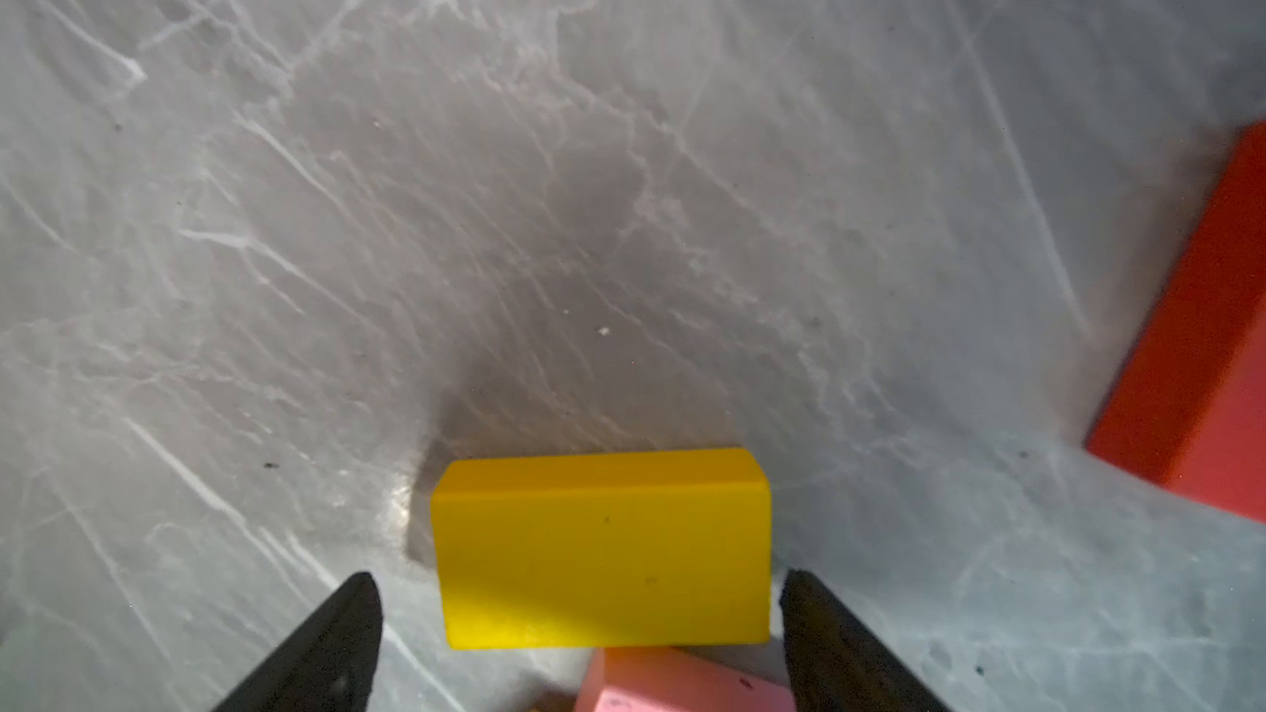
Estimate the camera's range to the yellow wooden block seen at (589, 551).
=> 4 in
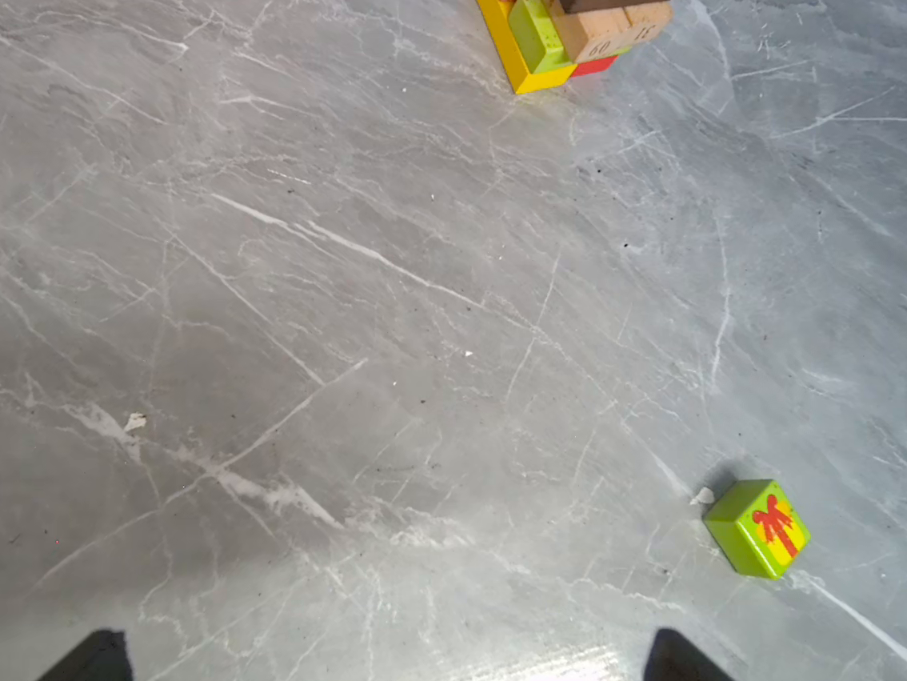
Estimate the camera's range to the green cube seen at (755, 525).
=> 9 in
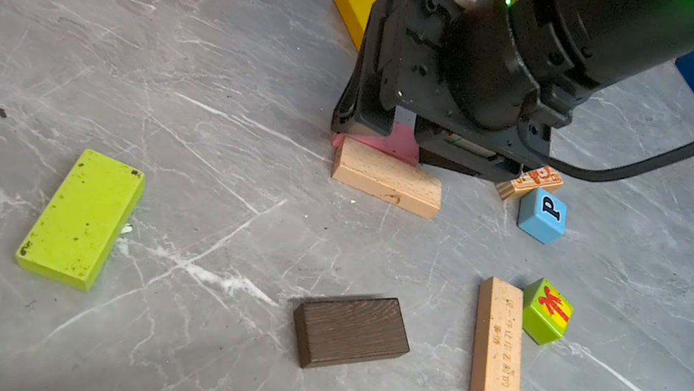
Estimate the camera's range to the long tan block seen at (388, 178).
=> 11 in
